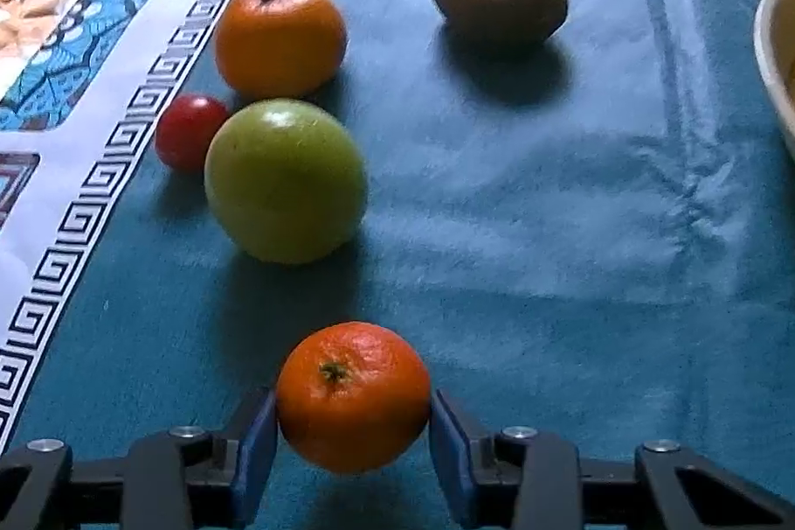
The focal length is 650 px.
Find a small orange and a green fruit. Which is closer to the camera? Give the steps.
Small orange: pixel (356, 388), depth ≈ 13.1 cm
Green fruit: pixel (283, 170), depth ≈ 20.0 cm
Compare the depths: 13.1 < 20.0
Closer to the camera: small orange
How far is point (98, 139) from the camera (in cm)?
30.1
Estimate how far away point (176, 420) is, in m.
0.205
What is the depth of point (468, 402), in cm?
18.7
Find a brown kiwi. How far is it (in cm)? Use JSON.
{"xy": [511, 9], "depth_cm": 24.9}
